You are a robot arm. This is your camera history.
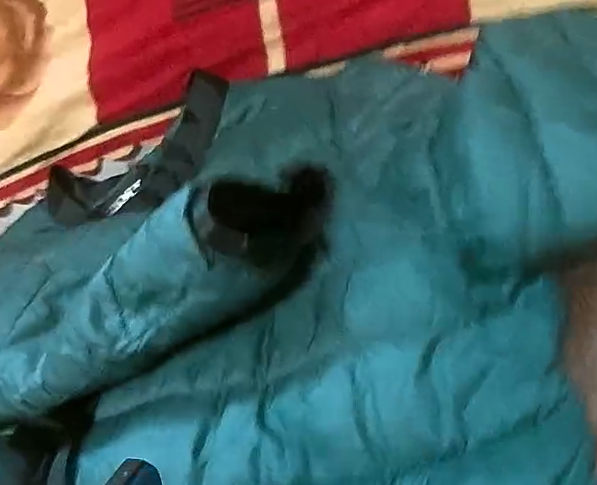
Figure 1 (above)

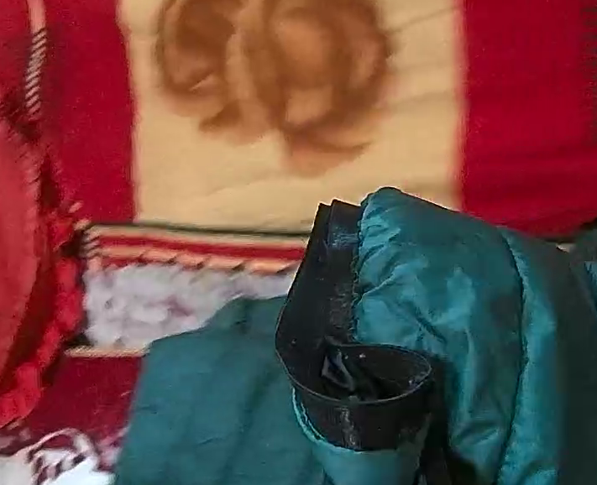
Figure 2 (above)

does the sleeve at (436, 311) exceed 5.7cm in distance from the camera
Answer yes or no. Yes.
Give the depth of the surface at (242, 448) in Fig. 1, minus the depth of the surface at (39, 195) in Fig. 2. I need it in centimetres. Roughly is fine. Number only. -33
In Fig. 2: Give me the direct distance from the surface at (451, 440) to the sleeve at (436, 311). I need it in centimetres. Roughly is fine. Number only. 3
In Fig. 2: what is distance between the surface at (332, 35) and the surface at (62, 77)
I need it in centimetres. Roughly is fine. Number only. 28
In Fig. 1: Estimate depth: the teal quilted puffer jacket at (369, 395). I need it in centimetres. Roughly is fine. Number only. 16
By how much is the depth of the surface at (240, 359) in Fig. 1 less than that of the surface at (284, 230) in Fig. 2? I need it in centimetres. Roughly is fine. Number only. 16
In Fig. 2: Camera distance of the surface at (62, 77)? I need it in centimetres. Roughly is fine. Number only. 44
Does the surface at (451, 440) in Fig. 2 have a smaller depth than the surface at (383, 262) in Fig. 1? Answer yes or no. Yes.
